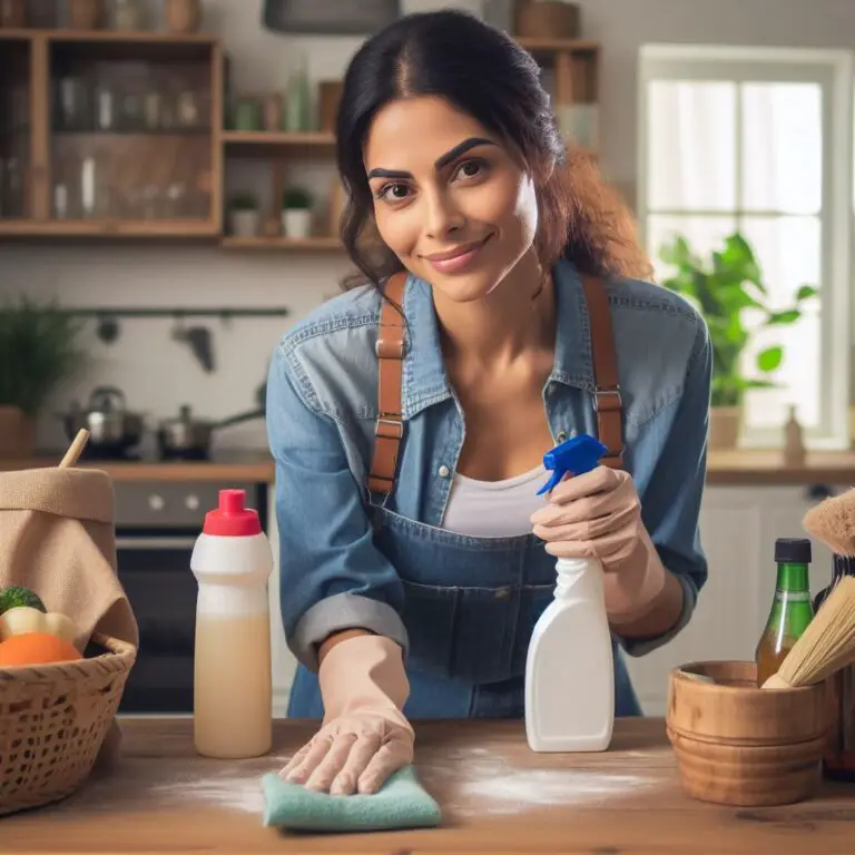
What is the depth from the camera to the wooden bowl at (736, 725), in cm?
93.1
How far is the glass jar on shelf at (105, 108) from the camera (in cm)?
365.6
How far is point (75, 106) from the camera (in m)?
3.648
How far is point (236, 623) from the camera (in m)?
1.059
